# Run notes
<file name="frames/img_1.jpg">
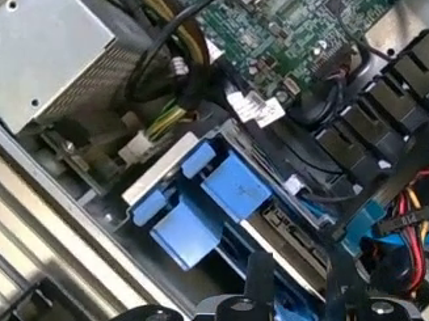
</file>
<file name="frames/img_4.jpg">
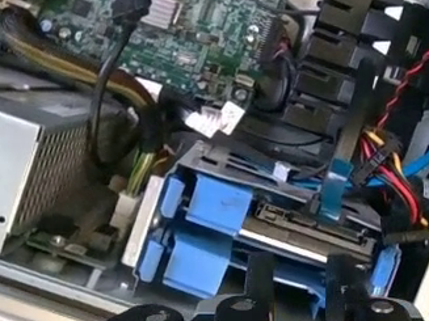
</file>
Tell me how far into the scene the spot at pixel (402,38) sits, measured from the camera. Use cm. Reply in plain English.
The spot at pixel (402,38) sits 27.7 centimetres from the camera.
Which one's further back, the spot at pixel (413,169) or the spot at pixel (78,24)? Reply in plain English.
Of the spot at pixel (413,169) and the spot at pixel (78,24), the more remote from the camera is the spot at pixel (78,24).
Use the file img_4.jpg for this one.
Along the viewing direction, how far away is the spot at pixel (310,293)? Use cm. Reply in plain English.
The camera's distance to the spot at pixel (310,293) comes out to 29.7 centimetres.
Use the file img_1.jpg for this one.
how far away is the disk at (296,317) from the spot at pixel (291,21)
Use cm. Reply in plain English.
The estimated distance from the disk at (296,317) to the spot at pixel (291,21) is 20.5 centimetres.
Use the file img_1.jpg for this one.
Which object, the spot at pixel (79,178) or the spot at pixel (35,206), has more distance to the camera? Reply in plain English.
Of the pair the spot at pixel (79,178) and the spot at pixel (35,206), the one farther out is the spot at pixel (35,206).
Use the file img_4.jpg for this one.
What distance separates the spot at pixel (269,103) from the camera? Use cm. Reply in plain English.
In camera coordinates, the spot at pixel (269,103) has a depth of 37.1 centimetres.
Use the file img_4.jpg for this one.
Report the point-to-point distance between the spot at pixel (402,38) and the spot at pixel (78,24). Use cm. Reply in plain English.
As the crow flies, the spot at pixel (402,38) to the spot at pixel (78,24) is 22.6 centimetres.
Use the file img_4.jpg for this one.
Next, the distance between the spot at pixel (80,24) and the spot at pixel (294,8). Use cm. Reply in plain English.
The straight-line distance between the spot at pixel (80,24) and the spot at pixel (294,8) is 15.4 centimetres.
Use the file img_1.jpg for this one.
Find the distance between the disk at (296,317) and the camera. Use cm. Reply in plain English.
From where the picture was taken, the disk at (296,317) is about 26.7 centimetres away.
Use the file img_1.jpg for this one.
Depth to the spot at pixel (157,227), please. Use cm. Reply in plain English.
Relative to the camera, the spot at pixel (157,227) sits at a depth of 24.5 centimetres.
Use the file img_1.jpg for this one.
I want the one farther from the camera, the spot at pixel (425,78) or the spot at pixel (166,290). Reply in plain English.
Measured from the camera, the farther of the spot at pixel (425,78) and the spot at pixel (166,290) is the spot at pixel (425,78).
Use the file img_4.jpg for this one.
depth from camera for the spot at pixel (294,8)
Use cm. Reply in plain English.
Seen from the camera, the spot at pixel (294,8) lies at a depth of 36.7 centimetres.
